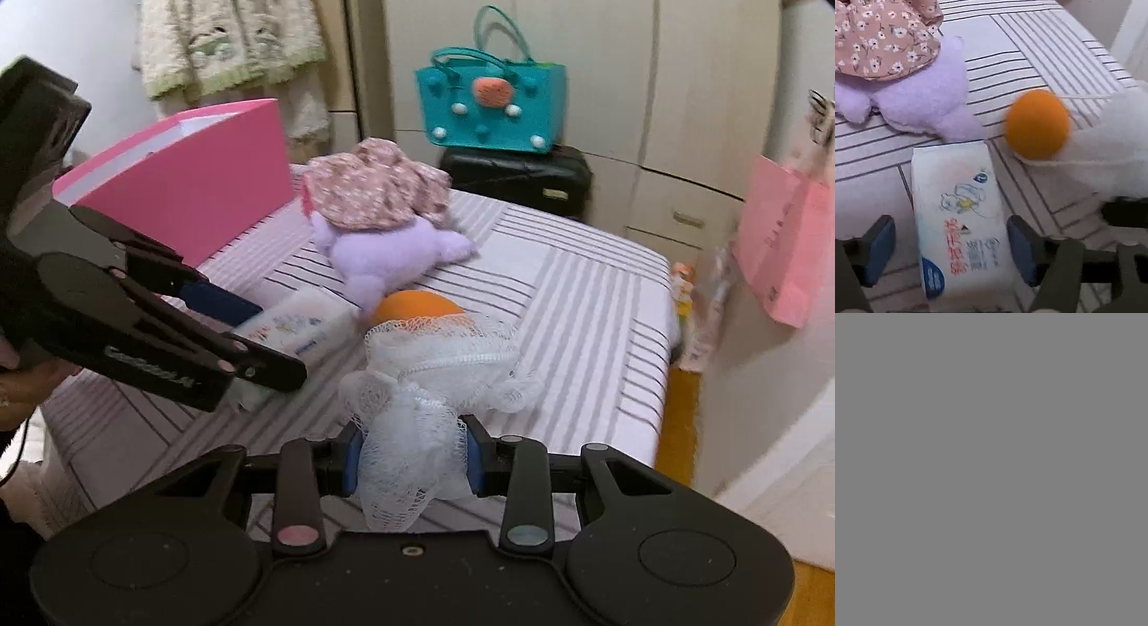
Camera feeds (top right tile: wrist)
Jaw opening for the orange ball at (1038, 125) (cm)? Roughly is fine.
approximately 4cm
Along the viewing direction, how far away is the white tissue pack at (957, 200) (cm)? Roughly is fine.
approximately 15cm
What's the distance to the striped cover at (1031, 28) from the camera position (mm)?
approximately 290mm
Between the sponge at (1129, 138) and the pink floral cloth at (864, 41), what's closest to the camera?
the sponge
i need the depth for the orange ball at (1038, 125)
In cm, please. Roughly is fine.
approximately 17cm
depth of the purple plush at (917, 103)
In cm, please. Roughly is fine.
approximately 19cm
